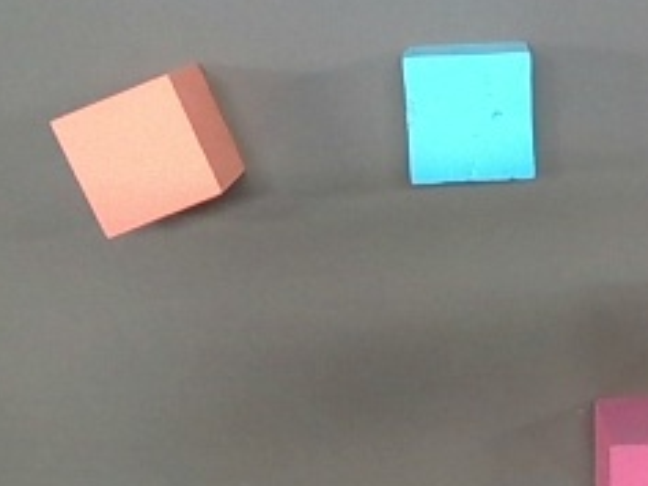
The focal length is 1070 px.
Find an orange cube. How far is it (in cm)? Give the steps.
Position in the image: (149, 152)
Endpoints: (80, 181), (222, 122)
Apparent size = sqrt((222 - 80)^2 + (181 - 122)^2) = 154 px
Actual size ≈ 7.2 cm
Distance from the camera = focal length * actual size / apparent size = 1070 * 7.2 / 154 = 50.0 cm
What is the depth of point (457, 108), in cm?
48.8
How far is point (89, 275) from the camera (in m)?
0.565
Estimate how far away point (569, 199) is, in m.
0.563
